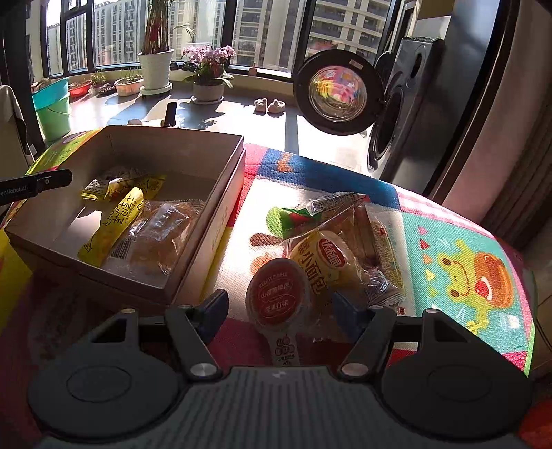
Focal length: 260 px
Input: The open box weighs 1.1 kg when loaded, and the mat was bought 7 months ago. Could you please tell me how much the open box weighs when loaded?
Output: The open box weighs 1.1 kg when loaded.
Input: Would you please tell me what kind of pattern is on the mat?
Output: It has brightly coloured panels with cartoon-like pictures and small shapes.
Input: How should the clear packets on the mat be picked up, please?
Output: Gently, without crushing the contents.
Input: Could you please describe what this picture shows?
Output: A black gripper reaches over a colourful mat holding some wrapped packets and a round red item with a pale rim, beside an open box of packets, with a washing machine, potted plants and windows behind.
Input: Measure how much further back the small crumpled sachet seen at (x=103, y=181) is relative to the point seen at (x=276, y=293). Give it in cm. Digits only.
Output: 6.7
